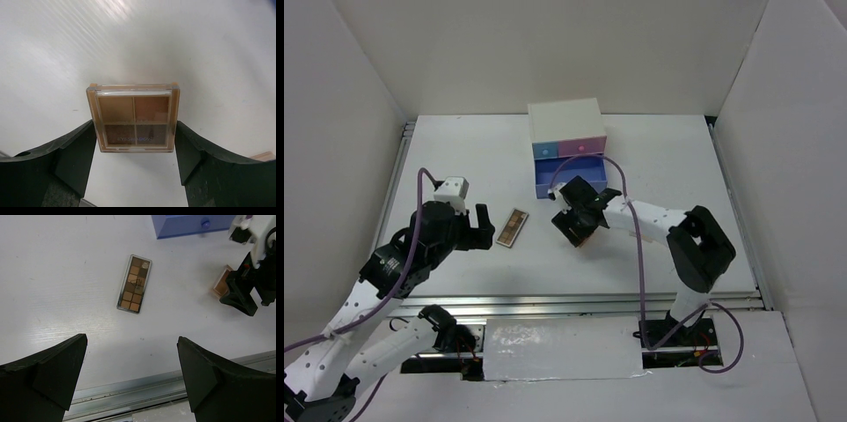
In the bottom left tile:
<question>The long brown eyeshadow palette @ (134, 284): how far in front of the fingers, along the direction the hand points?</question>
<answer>222 mm</answer>
